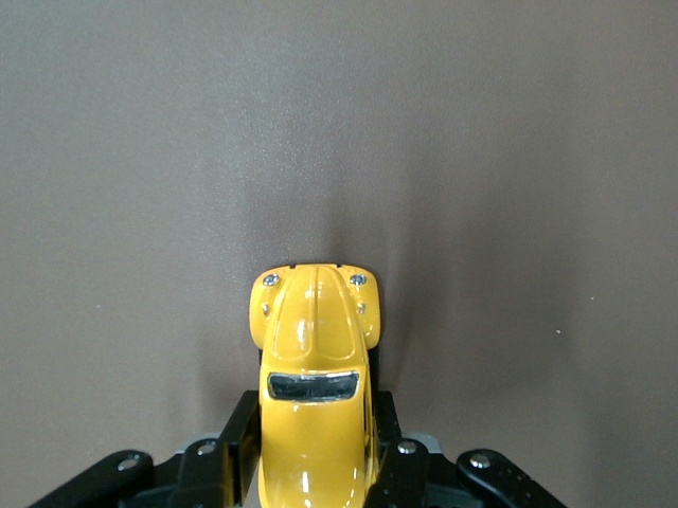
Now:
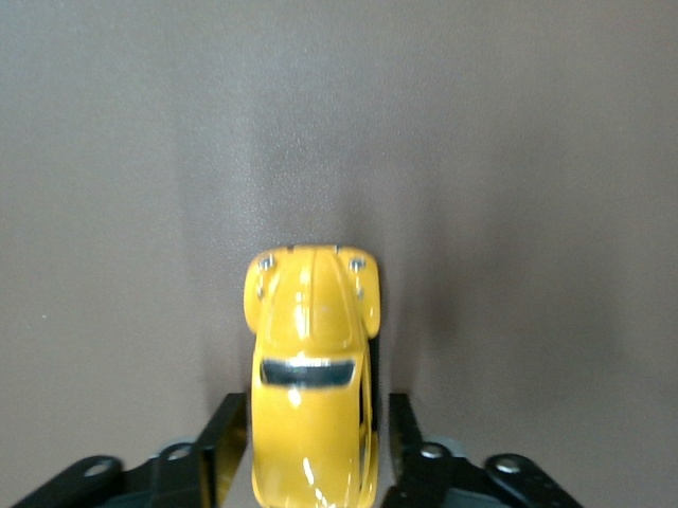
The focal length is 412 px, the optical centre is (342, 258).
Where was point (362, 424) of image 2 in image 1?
moved
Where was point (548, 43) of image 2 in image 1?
out of view
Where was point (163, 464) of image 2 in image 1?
on the gripper
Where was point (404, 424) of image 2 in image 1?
on the gripper
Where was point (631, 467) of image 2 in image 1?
out of view
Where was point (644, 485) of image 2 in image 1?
out of view
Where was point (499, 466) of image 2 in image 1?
on the gripper
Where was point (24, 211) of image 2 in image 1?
out of view
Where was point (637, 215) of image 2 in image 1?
out of view
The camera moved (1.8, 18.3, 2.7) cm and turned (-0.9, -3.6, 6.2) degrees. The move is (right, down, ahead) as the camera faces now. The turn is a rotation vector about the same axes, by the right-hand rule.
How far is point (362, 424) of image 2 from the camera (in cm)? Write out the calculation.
Same point in image 1: it moved, so can't triangulate
Depth by eye ≈ 13.5 cm
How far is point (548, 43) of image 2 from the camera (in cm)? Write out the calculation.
Same point in image 1: out of view, so can't triangulate
Depth by eye ≈ 14.1 cm
